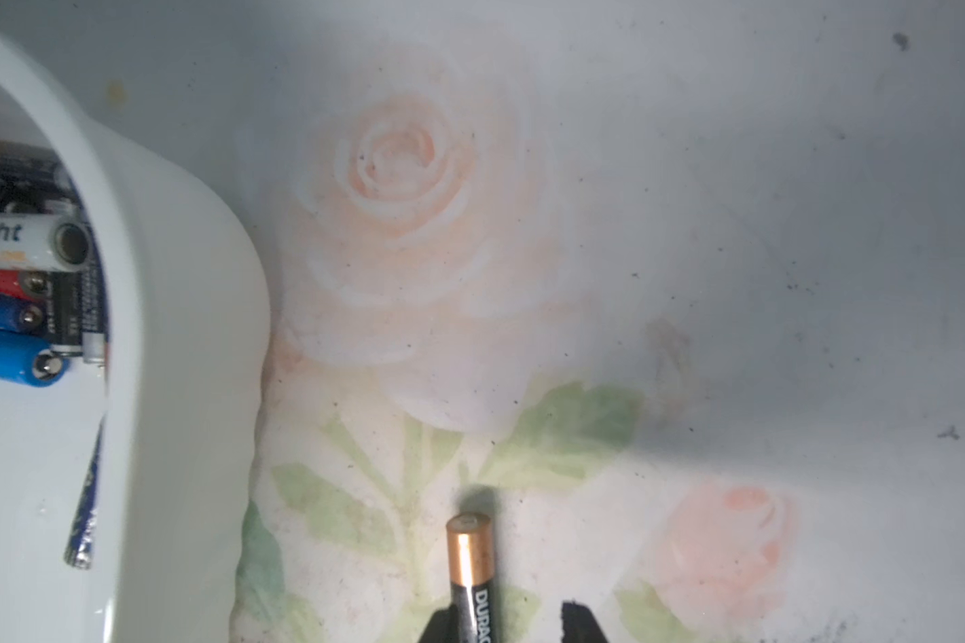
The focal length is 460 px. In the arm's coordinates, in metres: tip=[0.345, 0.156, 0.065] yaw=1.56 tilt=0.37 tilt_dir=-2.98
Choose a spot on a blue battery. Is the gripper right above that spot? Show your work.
Blue battery: pixel (11, 348)
Spot straight below the gripper: (509, 513)
Offset right in the image ~ -0.148 m
Offset up in the image ~ 0.048 m
Image right, in the arm's axes = (cos(yaw), sin(yaw)) = (cos(1.56), sin(1.56)) = (0.011, 1.000)
Image up, in the arm's axes = (-sin(yaw), cos(yaw)) = (-1.000, 0.011)
Move = offset right * image right + offset up * image up = -0.148 * (0.011, 1.000) + 0.048 * (-1.000, 0.011) = (-0.050, -0.147) m
Target = tip + move = (0.345, 0.156) + (-0.050, -0.147) = (0.295, 0.009) m
Distance to move = sqrt((-0.050)**2 + (-0.147)**2) = 0.155 m
Lined up (within 0.02 m)? 0.155 >= 0.02, so no
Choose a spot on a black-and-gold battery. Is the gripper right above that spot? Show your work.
Black-and-gold battery: pixel (472, 569)
Spot straight below the gripper: (509, 513)
Offset right in the image ~ -0.011 m
Offset up in the image ~ -0.011 m
Image right, in the arm's axes = (cos(yaw), sin(yaw)) = (cos(1.56), sin(1.56)) = (0.011, 1.000)
Image up, in the arm's axes = (-sin(yaw), cos(yaw)) = (-1.000, 0.011)
Move = offset right * image right + offset up * image up = -0.011 * (0.011, 1.000) + (-0.011) * (-1.000, 0.011) = (0.011, -0.011) m
Target = tip + move = (0.345, 0.156) + (0.011, -0.011) = (0.356, 0.145) m
Distance to move = sqrt(0.011**2 + (-0.011)**2) = 0.016 m
Lined up (within 0.02 m)? 0.016 < 0.02, so yes
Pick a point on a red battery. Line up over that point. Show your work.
Red battery: pixel (20, 284)
Spot straight below the gripper: (509, 513)
Offset right in the image ~ -0.144 m
Offset up in the image ~ 0.066 m
Image right, in the arm's axes = (cos(yaw), sin(yaw)) = (cos(1.56), sin(1.56)) = (0.011, 1.000)
Image up, in the arm's axes = (-sin(yaw), cos(yaw)) = (-1.000, 0.011)
Move = offset right * image right + offset up * image up = -0.144 * (0.011, 1.000) + 0.066 * (-1.000, 0.011) = (-0.068, -0.143) m
Target = tip + move = (0.345, 0.156) + (-0.068, -0.143) = (0.277, 0.013) m
Distance to move = sqrt((-0.068)**2 + (-0.143)**2) = 0.158 m
Lined up to begin with (within 0.02 m)? 0.158 >= 0.02, so no
